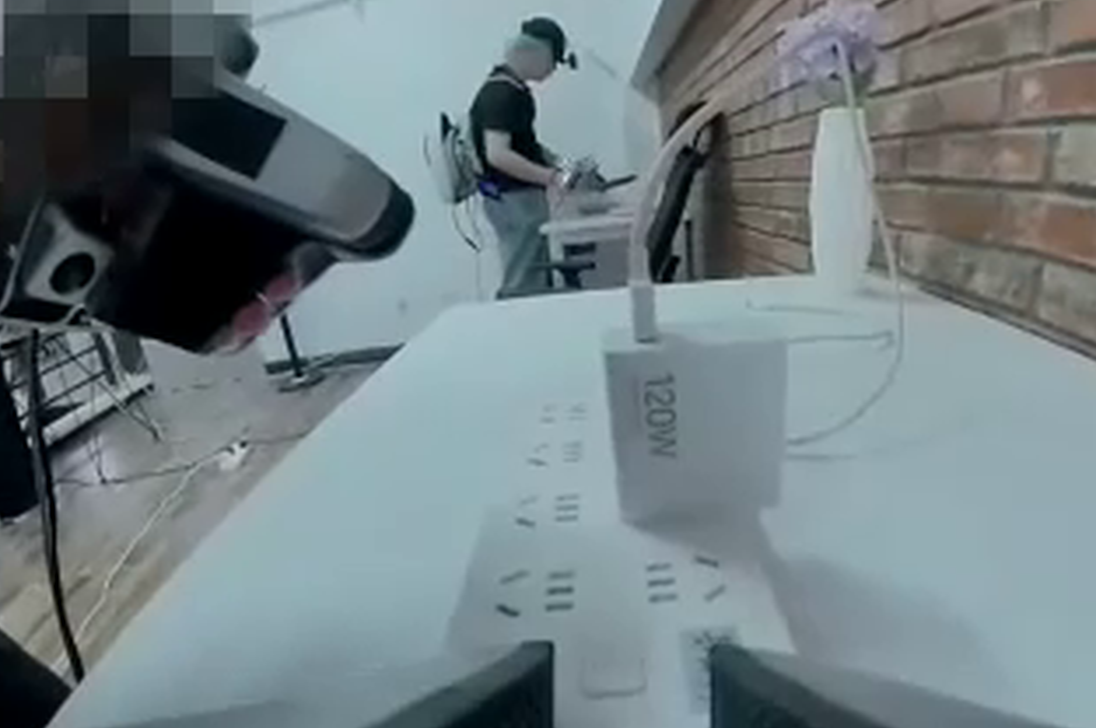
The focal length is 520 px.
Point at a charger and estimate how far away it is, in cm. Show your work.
Pixel: (691, 432)
Edges: (612, 432), (783, 416)
Apparent span = √((783 − 612)² + (432 − 416)²) = 172 px
Actual span ≈ 5.5 cm
Distance from the camera = focal length × actual span / apparent span = 520 × 5.5 / 172 = 16.6 cm
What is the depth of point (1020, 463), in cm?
23.6
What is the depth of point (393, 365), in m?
0.475
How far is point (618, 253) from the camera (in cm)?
217.7
